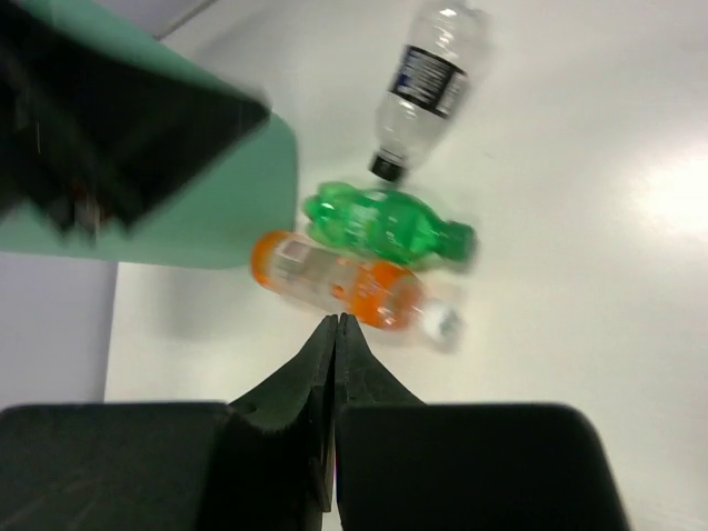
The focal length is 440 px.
Find which of the spot at pixel [170, 273] and the spot at pixel [90, 150] lies farther from the camera.
1) the spot at pixel [90, 150]
2) the spot at pixel [170, 273]
2
Range to the spot at pixel [614, 119]?
1) 21.6 inches
2) 7.0 inches
3) 12.3 inches
3
6.3 inches — is the spot at pixel [470, 281] closer than that to the camera?
1) Yes
2) No
2
From the camera, how far is the spot at pixel [189, 194]?
1) 7.3 inches
2) 15.6 inches
2
How far apart, point to point, are the spot at pixel [163, 341] and the spot at pixel [377, 301]?
1) 17.0 inches
2) 4.7 inches
3) 2.4 inches
4) 8.9 inches
1
